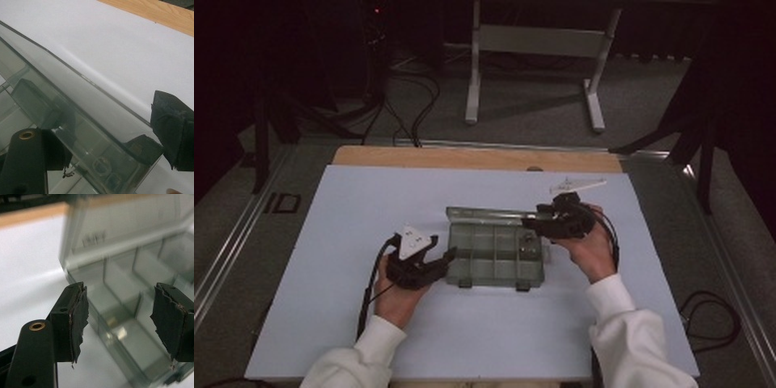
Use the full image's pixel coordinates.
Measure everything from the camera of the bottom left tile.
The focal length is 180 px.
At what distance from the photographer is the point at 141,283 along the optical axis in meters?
0.228

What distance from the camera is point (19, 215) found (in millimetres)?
389

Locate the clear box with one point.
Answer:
(158,275)

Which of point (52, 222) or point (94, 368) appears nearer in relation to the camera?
point (94, 368)

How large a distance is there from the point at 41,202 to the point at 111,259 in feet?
6.221

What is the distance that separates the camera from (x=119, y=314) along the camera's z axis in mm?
163

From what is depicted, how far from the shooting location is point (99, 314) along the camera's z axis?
0.487ft

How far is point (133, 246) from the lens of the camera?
0.218 meters

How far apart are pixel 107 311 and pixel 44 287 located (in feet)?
0.335

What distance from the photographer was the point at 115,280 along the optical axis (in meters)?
0.196

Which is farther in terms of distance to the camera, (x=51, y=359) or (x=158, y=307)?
(x=158, y=307)

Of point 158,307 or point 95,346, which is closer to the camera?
point 158,307

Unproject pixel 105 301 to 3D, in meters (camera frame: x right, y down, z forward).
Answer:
(0.010, 0.013, 0.206)

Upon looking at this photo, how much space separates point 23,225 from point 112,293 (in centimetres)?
21.7

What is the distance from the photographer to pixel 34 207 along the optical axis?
1715 mm

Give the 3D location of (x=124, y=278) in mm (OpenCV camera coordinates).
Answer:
(28, -13, 181)

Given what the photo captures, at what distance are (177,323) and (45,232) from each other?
0.287 m

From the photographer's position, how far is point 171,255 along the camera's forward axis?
0.242 m
